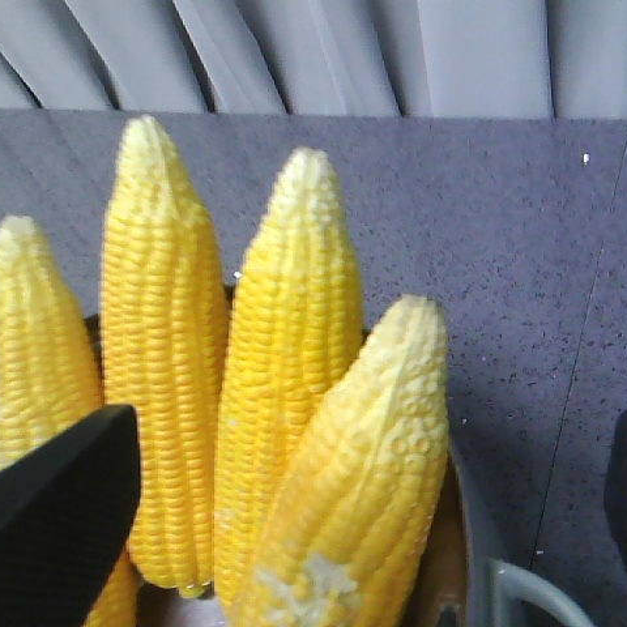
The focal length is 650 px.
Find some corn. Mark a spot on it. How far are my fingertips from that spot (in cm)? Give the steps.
Where the fingertips would meet: at (382, 457), depth ≈ 12.0 cm
Corn: at (345, 532), depth ≈ 17.3 cm
Ahead = object depth - fingertip depth = 17.3 - 12.0 = 5.3 cm
Right of the fingertips ≈ -1.0 cm
Down from the fingertips ≈ 3.3 cm
Distance = sqrt(ahead^2 + right^2 + down^2) = sqrt(5.3^2 + (-1.0)^2 + 3.3^2) = 6.3 cm
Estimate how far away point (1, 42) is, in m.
0.683
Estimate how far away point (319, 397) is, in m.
0.214
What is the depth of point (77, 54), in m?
0.678
